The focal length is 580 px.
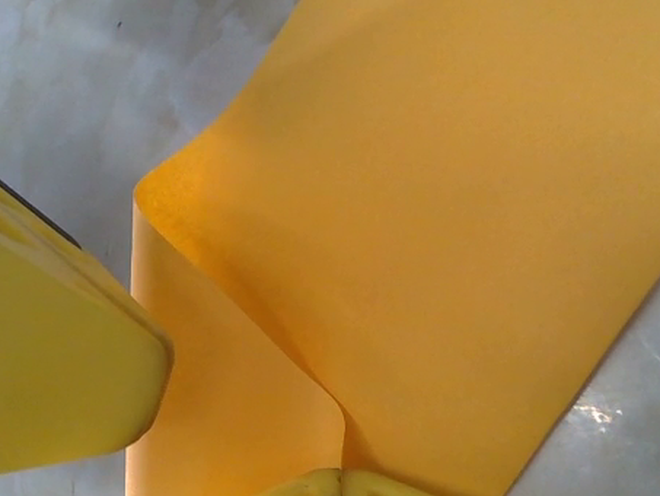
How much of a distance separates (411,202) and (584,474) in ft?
0.174

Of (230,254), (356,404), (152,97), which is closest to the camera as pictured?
(356,404)

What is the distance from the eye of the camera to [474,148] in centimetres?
10.2

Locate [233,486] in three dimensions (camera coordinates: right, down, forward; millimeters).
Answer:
(-18, 44, 103)

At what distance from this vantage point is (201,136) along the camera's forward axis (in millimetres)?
142

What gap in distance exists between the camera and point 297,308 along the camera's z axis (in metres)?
0.112

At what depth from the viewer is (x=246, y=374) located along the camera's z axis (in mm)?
110

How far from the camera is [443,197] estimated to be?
10.3 centimetres

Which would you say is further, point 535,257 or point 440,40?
point 440,40

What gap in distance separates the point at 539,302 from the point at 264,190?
6.4 cm

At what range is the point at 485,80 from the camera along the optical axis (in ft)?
0.345

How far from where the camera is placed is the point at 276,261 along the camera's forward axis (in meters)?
0.118

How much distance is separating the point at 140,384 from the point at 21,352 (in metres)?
0.016

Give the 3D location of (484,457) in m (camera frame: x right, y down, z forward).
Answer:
(0.024, 0.032, 0.086)

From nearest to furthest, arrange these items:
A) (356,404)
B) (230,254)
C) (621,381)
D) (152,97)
(621,381), (356,404), (230,254), (152,97)

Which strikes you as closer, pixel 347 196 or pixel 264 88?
pixel 347 196

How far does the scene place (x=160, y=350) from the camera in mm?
79

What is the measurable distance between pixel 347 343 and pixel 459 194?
1.31 inches

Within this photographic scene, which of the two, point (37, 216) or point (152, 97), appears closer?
point (37, 216)

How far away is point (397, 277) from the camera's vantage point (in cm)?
10.3

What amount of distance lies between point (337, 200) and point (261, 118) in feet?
0.104

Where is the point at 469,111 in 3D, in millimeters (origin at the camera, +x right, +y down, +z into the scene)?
(25, -25, 105)

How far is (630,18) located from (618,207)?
32 mm
